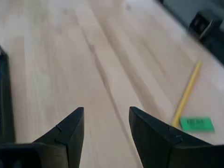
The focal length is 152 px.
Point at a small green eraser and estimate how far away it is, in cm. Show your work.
Location: (197, 124)
Edge pixels: (179, 124), (213, 124)
Size in pixels = 213 − 179 = 34 px
Actual size ≈ 5.1 cm
Depth = focal length × actual size ÷ size in pixels = 152 × 5.1 ÷ 34 = 22.8 cm
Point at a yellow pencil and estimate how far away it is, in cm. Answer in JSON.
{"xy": [186, 94], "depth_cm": 26.0}
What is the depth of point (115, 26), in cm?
37.7
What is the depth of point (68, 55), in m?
0.327
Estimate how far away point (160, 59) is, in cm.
31.2
